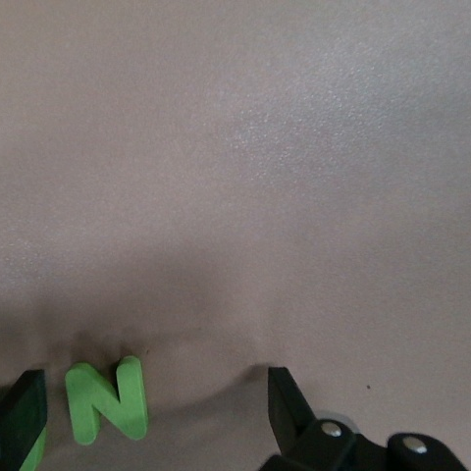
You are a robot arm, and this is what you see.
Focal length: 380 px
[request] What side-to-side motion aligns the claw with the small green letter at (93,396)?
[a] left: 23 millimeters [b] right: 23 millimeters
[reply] a
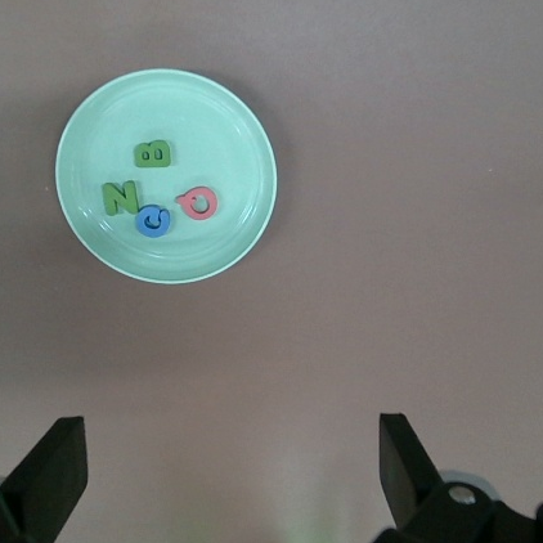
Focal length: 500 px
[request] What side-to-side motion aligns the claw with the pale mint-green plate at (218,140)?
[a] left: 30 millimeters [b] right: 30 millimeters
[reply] a
